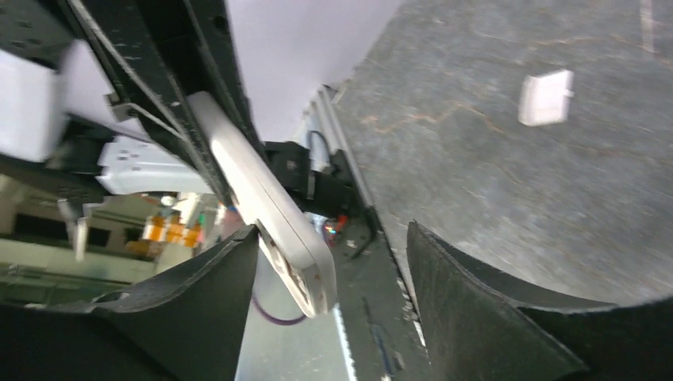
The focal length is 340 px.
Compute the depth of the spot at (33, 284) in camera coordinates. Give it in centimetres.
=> 436.7
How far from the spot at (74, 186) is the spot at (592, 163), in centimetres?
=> 53.7
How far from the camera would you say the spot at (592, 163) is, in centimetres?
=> 26.8
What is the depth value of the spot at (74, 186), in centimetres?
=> 41.0
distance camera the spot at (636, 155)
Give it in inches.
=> 9.7
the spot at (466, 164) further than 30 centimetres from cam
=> yes
